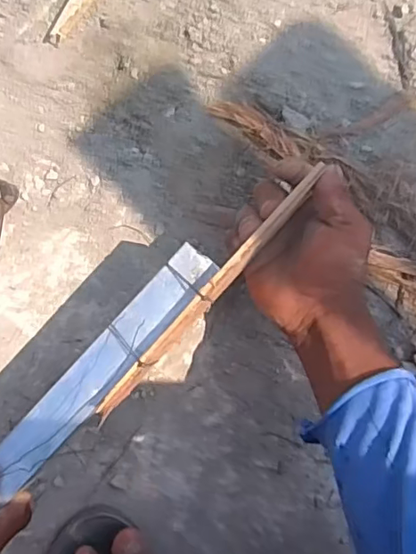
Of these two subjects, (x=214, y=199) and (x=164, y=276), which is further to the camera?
(x=214, y=199)

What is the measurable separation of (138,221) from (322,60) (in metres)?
0.222

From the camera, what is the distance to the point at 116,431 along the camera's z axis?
1.620ft

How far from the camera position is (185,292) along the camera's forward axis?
39.2cm

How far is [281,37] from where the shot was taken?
489 millimetres

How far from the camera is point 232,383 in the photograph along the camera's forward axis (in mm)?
498

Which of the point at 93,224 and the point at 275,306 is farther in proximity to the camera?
the point at 93,224

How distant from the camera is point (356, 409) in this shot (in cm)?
35.4

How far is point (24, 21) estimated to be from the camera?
46.4cm

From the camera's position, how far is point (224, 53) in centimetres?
48.0

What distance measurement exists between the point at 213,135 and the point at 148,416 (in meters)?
0.261

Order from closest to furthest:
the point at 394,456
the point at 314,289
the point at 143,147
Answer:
1. the point at 394,456
2. the point at 314,289
3. the point at 143,147

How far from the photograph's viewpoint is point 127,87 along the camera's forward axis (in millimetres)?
464

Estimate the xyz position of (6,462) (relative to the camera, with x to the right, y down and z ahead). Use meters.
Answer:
(-0.147, 0.135, 0.388)

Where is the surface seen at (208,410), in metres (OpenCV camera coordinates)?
(-0.002, 0.118, 0.499)

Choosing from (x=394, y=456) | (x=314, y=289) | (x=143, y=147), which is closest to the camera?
(x=394, y=456)

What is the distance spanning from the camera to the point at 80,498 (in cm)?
49.3

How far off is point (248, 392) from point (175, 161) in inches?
8.55

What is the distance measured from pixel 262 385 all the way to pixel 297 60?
29.6cm

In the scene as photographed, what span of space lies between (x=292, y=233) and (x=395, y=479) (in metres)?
0.175

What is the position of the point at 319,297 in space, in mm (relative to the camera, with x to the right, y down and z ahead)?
(73, 12, 380)

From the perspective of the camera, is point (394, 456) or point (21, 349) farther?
point (21, 349)

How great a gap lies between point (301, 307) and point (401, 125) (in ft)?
0.724
